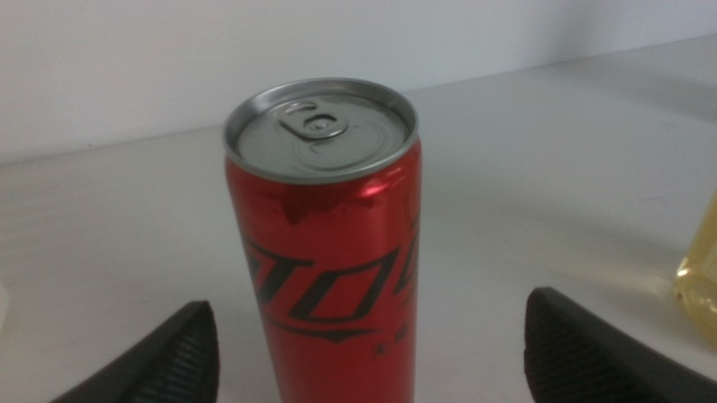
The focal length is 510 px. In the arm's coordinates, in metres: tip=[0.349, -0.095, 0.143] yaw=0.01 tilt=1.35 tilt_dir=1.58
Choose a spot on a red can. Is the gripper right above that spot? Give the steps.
Red can: at (325, 234)
Where the gripper would land: below the picture
Offset right in the picture: about -0.013 m
Offset up in the picture: about 0.020 m
Picture right, in the arm's axes = (cos(yaw), sin(yaw)) = (cos(0.01), sin(0.01)) = (1.000, 0.010)
Picture up, in the arm's axes = (-sin(yaw), cos(yaw)) = (-0.010, 1.000)
Move = offset right * picture right + offset up * picture up = -0.013 * (1.000, 0.010) + 0.020 * (-0.010, 1.000) = (-0.013, 0.020) m
New position = tip + move = (0.349, -0.095) + (-0.013, 0.020) = (0.336, -0.075) m
Distance to move = sqrt((-0.013)^2 + 0.020^2) = 0.024 m
Lined up (within 0.02 m)? 0.024 >= 0.02, so no
